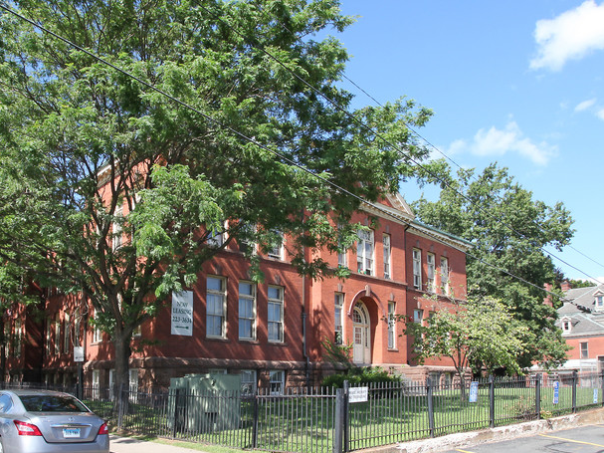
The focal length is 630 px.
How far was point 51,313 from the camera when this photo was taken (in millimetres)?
31676

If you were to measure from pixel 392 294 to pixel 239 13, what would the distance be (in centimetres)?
2332

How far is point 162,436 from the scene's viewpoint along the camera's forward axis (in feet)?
49.4

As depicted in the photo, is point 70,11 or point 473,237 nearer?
point 70,11

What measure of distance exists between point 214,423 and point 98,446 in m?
4.43

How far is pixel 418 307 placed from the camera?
3807 centimetres

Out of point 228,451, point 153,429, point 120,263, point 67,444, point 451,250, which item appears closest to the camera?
point 67,444

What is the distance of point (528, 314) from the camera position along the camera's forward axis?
45.1m

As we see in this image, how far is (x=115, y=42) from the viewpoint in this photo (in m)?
16.0

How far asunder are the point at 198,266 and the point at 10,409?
21.5ft

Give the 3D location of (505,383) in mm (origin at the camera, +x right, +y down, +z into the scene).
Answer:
(5603, 4371, 17876)

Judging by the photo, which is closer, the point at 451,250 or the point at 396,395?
the point at 396,395

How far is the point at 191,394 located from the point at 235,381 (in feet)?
5.72

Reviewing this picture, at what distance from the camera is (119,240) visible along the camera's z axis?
74.5 feet

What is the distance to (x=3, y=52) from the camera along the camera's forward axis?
1573 cm

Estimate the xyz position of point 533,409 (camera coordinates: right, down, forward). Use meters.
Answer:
(6.83, 5.46, 19.22)

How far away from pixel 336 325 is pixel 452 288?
1204 centimetres

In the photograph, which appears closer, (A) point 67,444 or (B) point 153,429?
(A) point 67,444

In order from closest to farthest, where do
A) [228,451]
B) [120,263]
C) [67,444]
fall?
1. [67,444]
2. [228,451]
3. [120,263]

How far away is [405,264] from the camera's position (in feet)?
123

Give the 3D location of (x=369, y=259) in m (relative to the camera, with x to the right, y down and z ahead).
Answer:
(3.66, 1.83, 34.96)

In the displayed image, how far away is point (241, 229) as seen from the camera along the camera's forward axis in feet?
53.9

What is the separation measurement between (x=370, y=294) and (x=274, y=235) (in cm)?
1925
